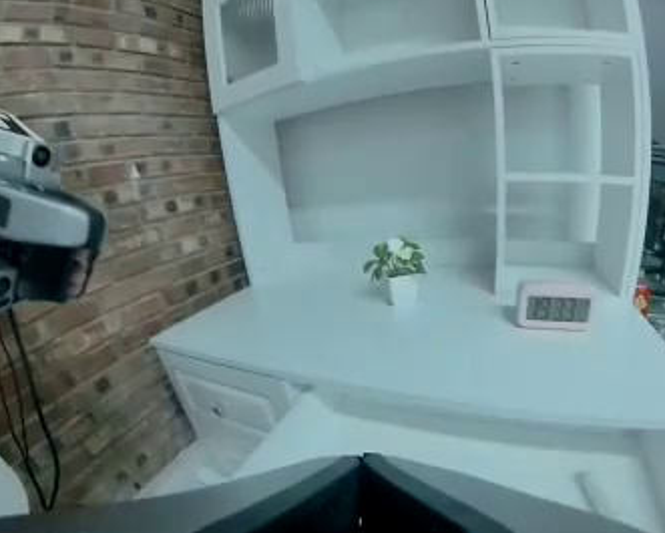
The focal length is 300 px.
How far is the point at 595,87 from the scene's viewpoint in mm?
601

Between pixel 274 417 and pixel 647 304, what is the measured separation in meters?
1.494

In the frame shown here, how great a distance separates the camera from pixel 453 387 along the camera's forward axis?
35.0cm

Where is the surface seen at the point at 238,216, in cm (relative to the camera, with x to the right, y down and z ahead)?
(-28.2, -15.3, 90.5)

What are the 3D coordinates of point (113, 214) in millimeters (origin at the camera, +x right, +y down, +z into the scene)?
(-552, -145, 697)

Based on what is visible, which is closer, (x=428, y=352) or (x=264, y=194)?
(x=428, y=352)

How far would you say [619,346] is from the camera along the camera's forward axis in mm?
341

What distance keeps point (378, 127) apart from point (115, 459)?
122.0 cm

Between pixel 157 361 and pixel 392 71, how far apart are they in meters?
0.960

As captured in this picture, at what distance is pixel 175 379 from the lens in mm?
664

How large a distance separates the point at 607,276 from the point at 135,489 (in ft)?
4.443

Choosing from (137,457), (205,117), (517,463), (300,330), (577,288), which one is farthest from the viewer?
(205,117)

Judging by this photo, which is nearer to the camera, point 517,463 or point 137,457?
point 517,463

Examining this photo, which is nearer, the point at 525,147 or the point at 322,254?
the point at 525,147

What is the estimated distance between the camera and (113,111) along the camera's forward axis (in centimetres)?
67.4

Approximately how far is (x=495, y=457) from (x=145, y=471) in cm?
90.5

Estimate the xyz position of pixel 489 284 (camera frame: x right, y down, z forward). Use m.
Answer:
(0.375, 0.036, 0.667)

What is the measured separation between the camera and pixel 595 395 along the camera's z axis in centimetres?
26.9

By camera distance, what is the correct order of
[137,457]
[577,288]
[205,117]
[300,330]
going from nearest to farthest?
[577,288] → [300,330] → [137,457] → [205,117]

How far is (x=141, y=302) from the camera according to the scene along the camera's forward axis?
0.758 meters

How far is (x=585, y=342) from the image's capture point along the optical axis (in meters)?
0.374

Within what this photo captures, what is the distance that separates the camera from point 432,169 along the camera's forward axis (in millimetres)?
899

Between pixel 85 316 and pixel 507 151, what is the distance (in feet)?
3.867
